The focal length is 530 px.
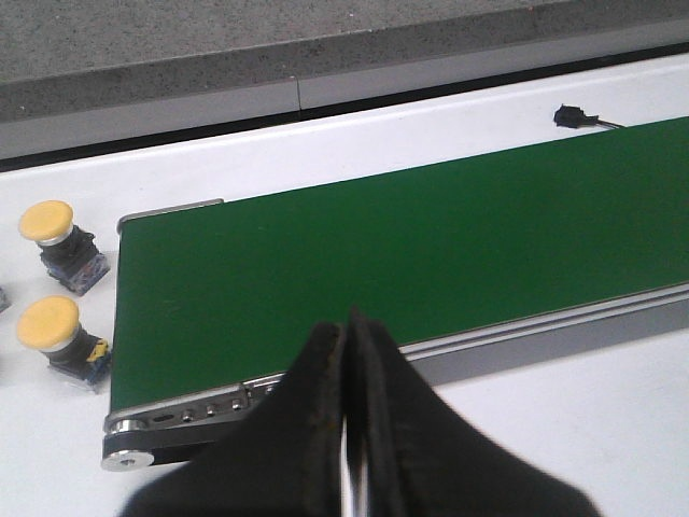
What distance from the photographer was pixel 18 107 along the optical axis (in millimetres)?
490

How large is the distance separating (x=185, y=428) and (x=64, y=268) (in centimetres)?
18.8

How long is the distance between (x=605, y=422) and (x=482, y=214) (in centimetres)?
16.1

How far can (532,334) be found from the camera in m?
0.346

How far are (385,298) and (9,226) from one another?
369mm

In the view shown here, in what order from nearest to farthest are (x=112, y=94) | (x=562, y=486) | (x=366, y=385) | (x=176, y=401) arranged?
1. (x=562, y=486)
2. (x=366, y=385)
3. (x=176, y=401)
4. (x=112, y=94)

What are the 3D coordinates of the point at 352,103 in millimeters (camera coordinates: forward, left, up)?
(579, -8, 143)

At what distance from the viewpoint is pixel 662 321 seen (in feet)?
1.249

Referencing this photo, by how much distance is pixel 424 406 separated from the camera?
0.262ft

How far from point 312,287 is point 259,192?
18.1 cm

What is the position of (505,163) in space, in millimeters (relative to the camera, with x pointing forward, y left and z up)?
(419, -126, 56)

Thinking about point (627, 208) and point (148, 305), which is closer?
point (148, 305)

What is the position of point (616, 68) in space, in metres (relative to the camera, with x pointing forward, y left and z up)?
(0.610, -0.310, 0.190)

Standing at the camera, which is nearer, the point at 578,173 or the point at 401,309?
the point at 401,309

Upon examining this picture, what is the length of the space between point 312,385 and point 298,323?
0.253m

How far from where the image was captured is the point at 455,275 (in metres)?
0.354

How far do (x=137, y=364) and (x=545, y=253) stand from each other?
27.3 cm

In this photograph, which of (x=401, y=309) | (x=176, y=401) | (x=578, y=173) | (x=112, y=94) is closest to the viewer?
(x=176, y=401)

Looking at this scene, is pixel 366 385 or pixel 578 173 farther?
pixel 578 173

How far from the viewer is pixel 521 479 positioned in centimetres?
6.2

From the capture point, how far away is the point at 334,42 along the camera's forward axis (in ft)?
1.661

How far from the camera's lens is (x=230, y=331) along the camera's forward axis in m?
0.335

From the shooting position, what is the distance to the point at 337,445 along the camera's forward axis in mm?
80
